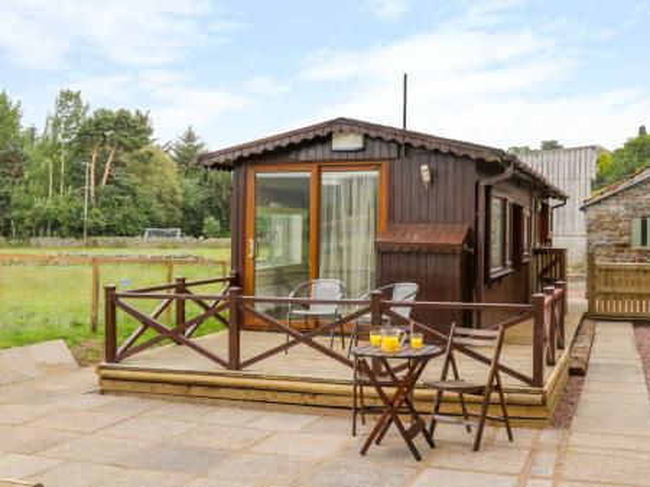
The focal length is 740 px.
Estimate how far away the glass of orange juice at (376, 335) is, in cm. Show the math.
Edge pixels: (375, 327), (375, 347)
Real size: about 14.1 cm
Apparent size = 347 - 327 = 20 px
Distance from the camera = focal length * real size / apparent size = 740 * 14.1 / 20 = 521.7 cm
